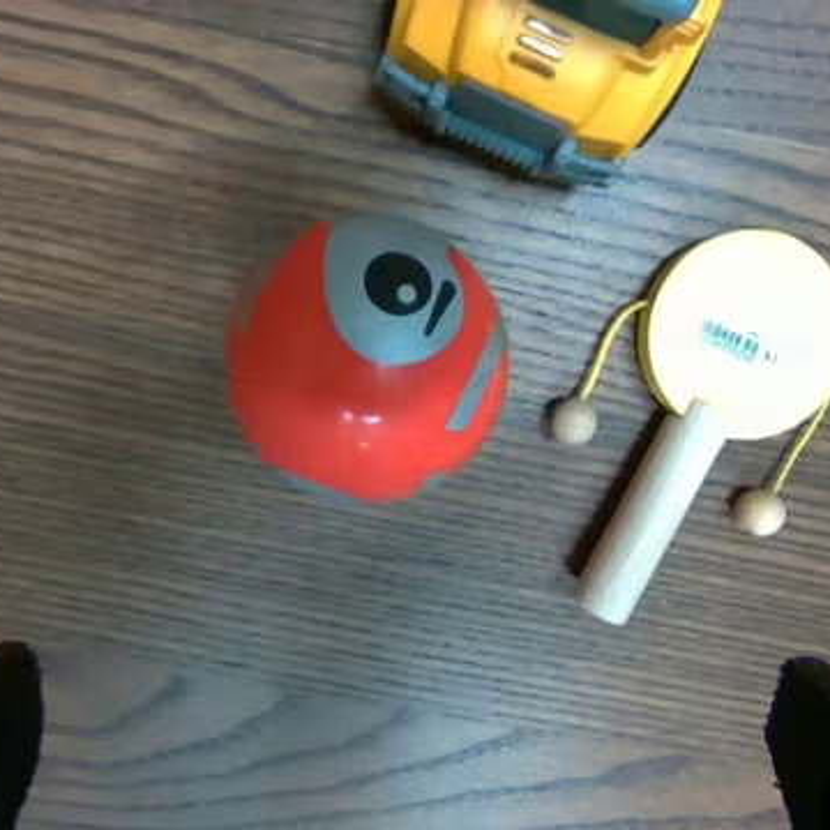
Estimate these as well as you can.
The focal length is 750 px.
[request] To bring the red ball-shaped toy over to the yellow toy truck, does the robot need to move it down or up in the image?
[reply] up
[request] If the yellow toy truck stays put, which way does the red ball-shaped toy go to reach it, right or left?
[reply] right
[request] When the red ball-shaped toy is moved to the small yellow drum rattle, does it go right or left in the photo?
[reply] right
[request] Does the small yellow drum rattle need to move down or up in the image so that it reaches the yellow toy truck?
[reply] up
